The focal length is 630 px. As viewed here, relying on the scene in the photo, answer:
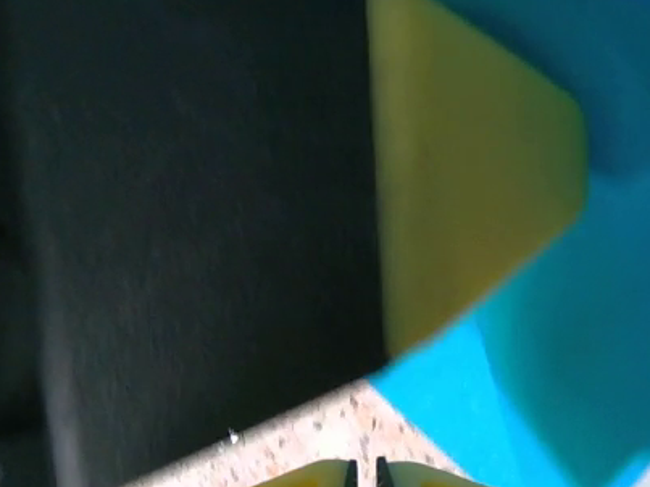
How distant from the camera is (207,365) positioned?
0.197ft

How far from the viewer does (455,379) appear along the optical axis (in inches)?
4.74

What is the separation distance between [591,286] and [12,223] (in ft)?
0.259

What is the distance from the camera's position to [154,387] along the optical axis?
6.0 cm

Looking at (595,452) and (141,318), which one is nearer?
(141,318)

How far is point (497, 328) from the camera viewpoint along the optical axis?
11.0 centimetres

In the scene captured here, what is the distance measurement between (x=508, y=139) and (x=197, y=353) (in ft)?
0.128

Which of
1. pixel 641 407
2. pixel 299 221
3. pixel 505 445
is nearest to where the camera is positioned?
pixel 299 221

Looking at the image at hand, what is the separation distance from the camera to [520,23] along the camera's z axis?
0.306 feet

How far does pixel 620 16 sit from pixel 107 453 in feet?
0.268

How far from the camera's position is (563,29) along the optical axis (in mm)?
89

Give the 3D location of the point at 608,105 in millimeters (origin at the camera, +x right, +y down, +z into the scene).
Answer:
(40, -19, 87)

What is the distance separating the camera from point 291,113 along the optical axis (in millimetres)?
55

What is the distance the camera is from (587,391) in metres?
0.100

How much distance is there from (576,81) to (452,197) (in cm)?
4.2

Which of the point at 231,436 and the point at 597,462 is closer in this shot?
the point at 231,436

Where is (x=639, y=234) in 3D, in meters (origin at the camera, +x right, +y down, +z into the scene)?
(0.045, -0.001, 0.088)

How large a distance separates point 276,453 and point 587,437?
96 mm

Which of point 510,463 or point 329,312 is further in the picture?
point 510,463

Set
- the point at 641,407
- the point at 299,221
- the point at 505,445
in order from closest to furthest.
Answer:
the point at 299,221 < the point at 641,407 < the point at 505,445

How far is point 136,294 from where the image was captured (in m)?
0.059

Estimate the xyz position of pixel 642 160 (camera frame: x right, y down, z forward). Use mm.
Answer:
(44, -12, 85)
